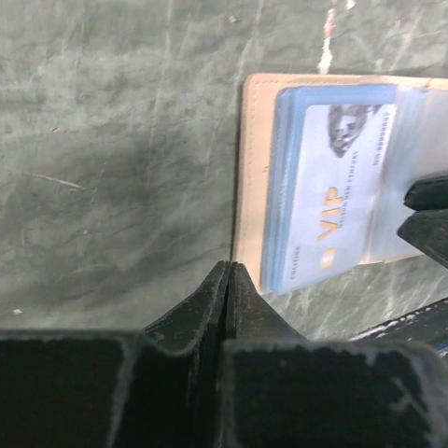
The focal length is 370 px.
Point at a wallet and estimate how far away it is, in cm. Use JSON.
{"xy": [335, 148], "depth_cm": 15.7}
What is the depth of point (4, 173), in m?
0.111
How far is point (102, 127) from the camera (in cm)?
11.9
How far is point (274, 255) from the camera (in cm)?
16.9
